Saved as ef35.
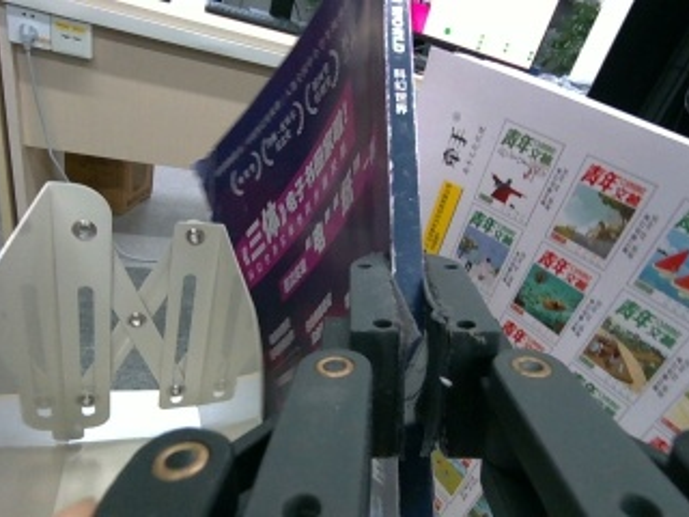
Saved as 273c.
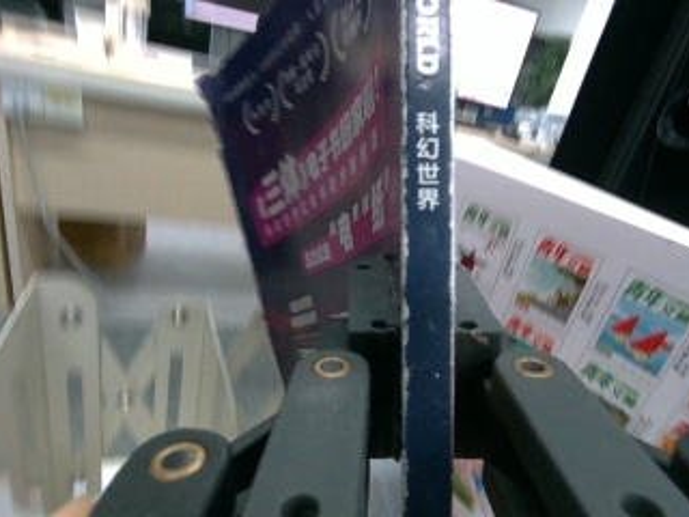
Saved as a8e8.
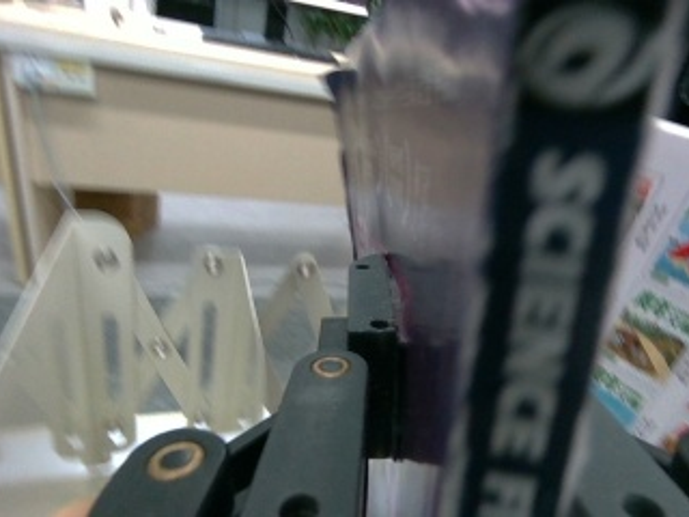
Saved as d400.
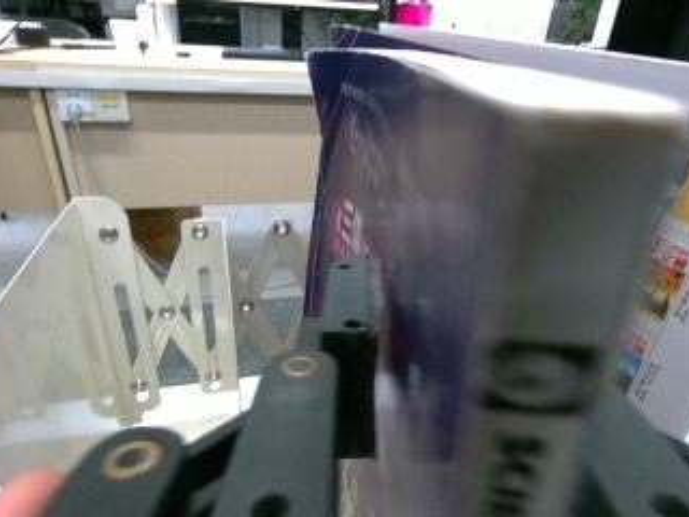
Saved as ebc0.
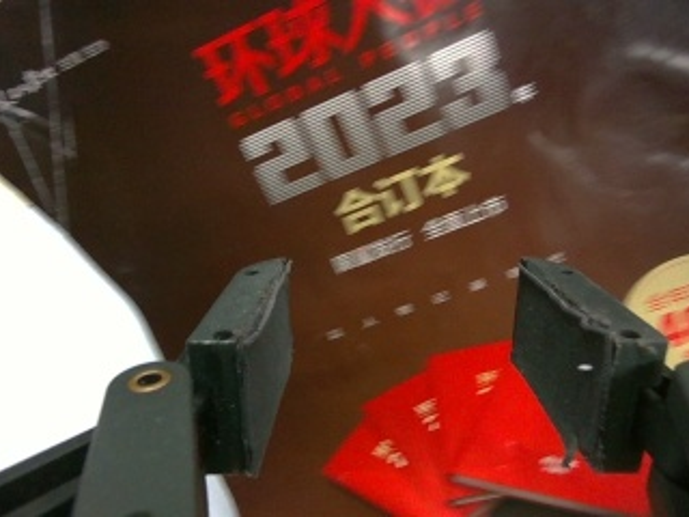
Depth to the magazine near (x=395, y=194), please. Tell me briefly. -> I'd estimate 6.0 inches.
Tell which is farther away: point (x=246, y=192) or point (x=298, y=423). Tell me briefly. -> The more distant is point (x=298, y=423).
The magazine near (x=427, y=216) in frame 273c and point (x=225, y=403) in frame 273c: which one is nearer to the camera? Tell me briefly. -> The magazine near (x=427, y=216) in frame 273c is in front.
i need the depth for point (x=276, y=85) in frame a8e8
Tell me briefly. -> Depth: 52.3 inches.
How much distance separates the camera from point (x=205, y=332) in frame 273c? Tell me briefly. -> Depth: 9.7 inches.
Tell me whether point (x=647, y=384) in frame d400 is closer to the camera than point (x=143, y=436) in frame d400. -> No
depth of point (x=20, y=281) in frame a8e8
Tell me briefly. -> That's 57.7 inches.
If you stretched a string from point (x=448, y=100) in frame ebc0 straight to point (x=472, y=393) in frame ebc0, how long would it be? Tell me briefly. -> Roughly 4.1 inches in a straight line.
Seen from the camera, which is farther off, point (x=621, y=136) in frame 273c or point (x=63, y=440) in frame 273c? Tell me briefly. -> I'd go with point (x=621, y=136) in frame 273c.
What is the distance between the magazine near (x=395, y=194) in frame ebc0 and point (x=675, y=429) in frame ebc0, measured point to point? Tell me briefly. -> About 4.2 inches.
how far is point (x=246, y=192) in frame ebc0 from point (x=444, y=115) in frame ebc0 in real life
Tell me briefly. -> Around 2.7 inches, point to point.
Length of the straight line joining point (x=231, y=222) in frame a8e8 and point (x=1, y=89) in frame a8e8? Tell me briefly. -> They're about 40.0 inches apart.
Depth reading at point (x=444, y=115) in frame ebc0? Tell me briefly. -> Somewhere near 5.7 inches.
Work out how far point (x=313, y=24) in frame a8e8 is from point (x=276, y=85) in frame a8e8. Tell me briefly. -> Around 24.4 inches, point to point.
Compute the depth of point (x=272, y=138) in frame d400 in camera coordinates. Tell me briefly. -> It's roughly 56.9 inches from the lens.
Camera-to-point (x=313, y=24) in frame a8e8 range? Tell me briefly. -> The depth is 70.5 inches.
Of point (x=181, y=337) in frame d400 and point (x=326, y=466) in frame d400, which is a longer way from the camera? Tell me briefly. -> Point (x=181, y=337) in frame d400, I'd say.
